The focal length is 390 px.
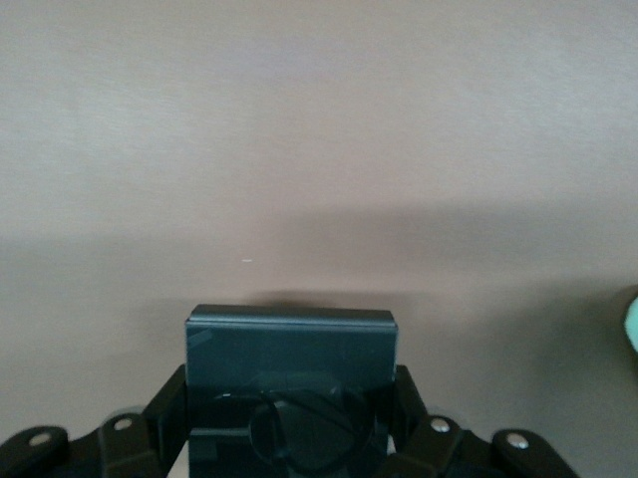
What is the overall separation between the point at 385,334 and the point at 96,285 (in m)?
0.14

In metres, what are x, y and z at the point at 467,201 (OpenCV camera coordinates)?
(0.067, -0.018, 0.178)

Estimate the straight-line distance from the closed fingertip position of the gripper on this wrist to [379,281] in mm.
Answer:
59

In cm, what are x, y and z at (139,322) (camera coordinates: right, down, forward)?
(-8.7, 3.9, 18.2)

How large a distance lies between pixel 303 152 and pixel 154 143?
0.07 meters

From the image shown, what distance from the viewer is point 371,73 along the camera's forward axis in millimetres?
167

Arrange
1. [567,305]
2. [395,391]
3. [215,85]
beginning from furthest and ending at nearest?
[567,305] > [215,85] > [395,391]

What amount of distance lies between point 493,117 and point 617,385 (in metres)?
0.15

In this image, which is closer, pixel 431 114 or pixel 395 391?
pixel 395 391

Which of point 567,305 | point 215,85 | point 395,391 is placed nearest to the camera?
point 395,391

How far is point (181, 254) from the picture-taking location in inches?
6.99

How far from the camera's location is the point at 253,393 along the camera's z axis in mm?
136

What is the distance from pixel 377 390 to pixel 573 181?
5.25 inches

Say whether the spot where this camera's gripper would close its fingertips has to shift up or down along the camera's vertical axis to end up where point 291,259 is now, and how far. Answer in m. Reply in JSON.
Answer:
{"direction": "up", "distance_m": 0.051}

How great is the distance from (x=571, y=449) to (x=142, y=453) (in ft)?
0.69

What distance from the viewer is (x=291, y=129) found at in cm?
17.0

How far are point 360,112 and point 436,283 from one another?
0.285 feet

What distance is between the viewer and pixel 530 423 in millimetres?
197

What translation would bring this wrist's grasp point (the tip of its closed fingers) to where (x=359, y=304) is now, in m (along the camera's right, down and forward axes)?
(0.029, -0.029, 0.020)

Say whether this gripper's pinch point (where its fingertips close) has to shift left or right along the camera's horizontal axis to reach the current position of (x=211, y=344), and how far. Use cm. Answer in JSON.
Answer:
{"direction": "left", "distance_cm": 2.7}

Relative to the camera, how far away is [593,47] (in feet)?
0.55

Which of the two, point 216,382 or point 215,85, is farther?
point 215,85

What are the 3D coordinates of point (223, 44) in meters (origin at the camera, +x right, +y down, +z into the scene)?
(-0.042, -0.084, 0.163)

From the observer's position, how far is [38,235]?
0.17 meters

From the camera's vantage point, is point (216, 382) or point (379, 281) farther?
point (379, 281)

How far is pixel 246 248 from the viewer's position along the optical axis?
0.18 meters

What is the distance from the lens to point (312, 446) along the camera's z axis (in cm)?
13.8
